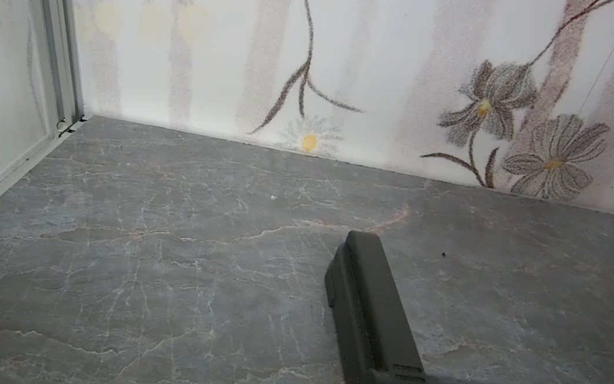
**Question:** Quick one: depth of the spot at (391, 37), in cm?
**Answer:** 44.5 cm

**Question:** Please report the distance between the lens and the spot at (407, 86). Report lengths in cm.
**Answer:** 46.9 cm

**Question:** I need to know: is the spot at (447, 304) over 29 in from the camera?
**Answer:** nope

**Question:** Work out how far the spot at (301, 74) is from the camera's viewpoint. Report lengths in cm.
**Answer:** 46.0 cm

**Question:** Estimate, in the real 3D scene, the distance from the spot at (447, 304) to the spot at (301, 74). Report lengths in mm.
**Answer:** 278 mm

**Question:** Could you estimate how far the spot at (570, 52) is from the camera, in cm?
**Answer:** 46.0 cm

